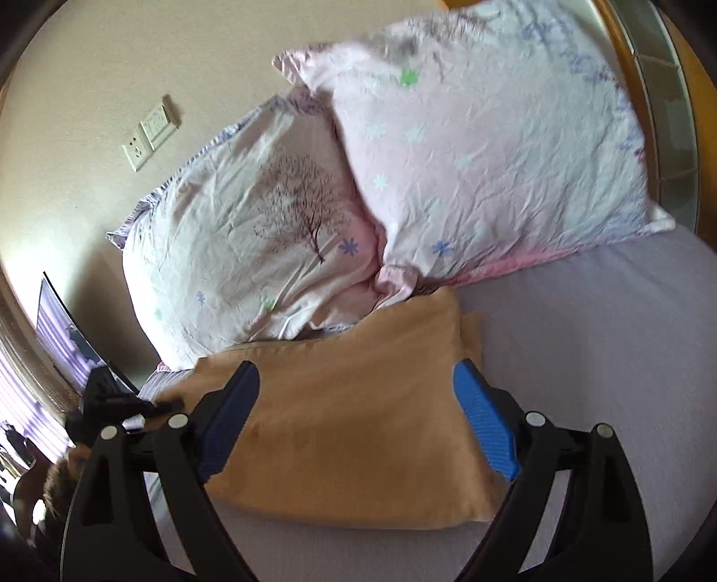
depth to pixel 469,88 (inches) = 8
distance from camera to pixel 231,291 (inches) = 15
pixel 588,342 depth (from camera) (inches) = 7
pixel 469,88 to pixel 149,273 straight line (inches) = 22
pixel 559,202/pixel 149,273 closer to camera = pixel 559,202
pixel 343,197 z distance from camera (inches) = 14
